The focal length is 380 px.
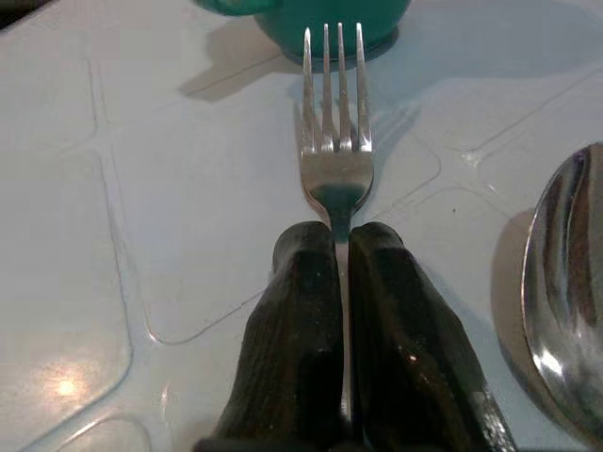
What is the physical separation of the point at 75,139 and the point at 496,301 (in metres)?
0.162

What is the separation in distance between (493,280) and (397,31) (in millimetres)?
132

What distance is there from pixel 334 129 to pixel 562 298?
0.299ft

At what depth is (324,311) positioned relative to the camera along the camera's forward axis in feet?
0.215

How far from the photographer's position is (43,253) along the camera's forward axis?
11.8cm

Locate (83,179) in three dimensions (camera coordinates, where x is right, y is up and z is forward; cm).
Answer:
(-7.9, 1.5, 13.8)

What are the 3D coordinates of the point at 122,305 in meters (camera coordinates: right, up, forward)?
(-0.050, -0.024, 0.105)

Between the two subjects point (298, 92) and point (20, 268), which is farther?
point (298, 92)

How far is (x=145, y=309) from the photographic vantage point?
0.340 ft

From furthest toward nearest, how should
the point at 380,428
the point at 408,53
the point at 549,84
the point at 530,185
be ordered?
1. the point at 408,53
2. the point at 549,84
3. the point at 530,185
4. the point at 380,428

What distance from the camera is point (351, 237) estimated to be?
4.11 inches

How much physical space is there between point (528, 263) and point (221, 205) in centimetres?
8.8

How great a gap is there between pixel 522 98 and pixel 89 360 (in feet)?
0.538

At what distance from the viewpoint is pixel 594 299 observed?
7.5cm

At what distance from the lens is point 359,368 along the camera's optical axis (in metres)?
0.075

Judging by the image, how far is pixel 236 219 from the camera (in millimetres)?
117

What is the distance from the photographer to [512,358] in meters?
0.086

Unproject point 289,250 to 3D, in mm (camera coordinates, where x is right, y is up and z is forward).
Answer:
(-3, -8, 97)

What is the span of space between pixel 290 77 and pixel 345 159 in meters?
0.055

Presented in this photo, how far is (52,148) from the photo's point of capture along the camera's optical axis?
15.3 cm

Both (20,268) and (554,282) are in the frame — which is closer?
(554,282)

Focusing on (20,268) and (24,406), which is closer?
(24,406)

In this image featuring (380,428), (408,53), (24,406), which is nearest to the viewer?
(380,428)
